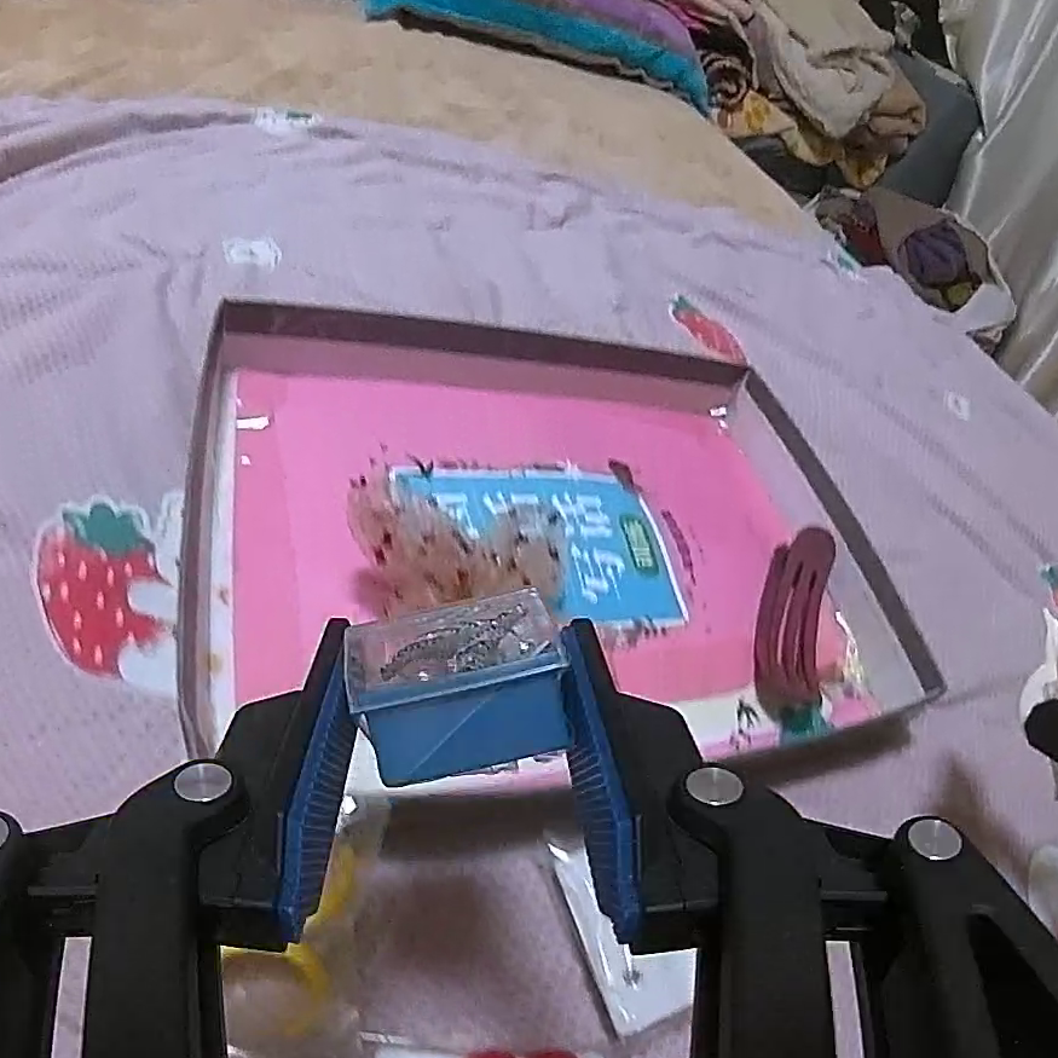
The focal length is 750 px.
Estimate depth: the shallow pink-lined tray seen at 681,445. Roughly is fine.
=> 40 cm.
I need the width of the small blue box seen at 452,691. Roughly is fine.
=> 3 cm.
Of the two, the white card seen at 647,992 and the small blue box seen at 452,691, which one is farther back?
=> The white card.
